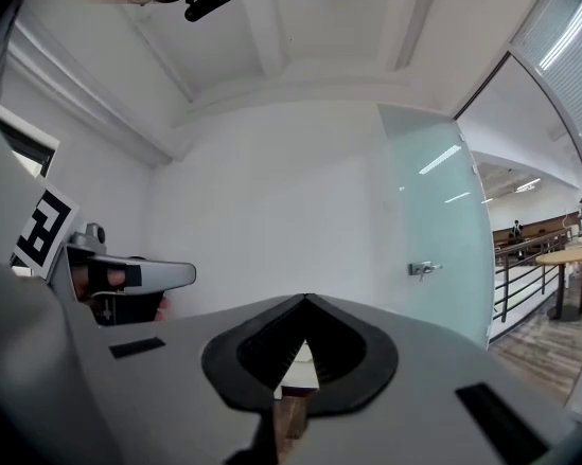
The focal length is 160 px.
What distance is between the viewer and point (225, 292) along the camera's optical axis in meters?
1.118

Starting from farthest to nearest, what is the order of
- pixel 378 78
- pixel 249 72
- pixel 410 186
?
pixel 249 72 → pixel 378 78 → pixel 410 186

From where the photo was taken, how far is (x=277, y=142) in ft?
3.872

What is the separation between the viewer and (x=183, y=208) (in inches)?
49.75

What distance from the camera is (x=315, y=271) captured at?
40.38 inches

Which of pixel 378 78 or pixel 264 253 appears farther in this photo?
pixel 378 78

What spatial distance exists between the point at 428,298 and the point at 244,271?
1.294 m

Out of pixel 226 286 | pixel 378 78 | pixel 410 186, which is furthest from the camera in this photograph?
pixel 378 78

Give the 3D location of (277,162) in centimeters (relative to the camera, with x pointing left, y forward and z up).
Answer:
(11.2, 115.7, 53.4)

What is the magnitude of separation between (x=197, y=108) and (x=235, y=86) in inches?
22.47

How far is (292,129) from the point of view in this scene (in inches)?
46.20

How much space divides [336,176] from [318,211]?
0.293 metres

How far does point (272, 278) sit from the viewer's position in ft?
3.507

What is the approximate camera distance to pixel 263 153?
1189 millimetres

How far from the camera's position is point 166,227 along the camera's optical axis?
1279 millimetres

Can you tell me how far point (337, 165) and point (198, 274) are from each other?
134.8 centimetres

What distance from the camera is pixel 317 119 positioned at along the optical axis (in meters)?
1.148

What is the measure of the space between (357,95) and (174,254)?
7.862 feet

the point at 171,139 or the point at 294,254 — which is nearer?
the point at 294,254

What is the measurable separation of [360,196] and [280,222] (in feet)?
1.938

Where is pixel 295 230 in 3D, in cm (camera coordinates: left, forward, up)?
(-2.8, 107.7, 1.4)

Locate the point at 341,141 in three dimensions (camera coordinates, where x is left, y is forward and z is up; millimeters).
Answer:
(-391, 1090, 711)

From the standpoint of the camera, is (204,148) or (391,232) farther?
(204,148)
